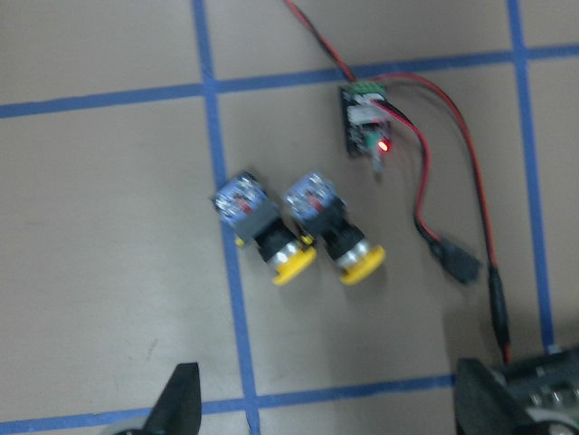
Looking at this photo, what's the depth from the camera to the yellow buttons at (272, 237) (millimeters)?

~292 mm

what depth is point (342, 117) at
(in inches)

~12.6 in

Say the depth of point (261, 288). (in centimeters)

~32.4 cm

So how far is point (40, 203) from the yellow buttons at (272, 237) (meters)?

~0.181 m

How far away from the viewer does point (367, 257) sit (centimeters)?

~29.5 cm

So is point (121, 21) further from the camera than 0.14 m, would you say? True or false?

true

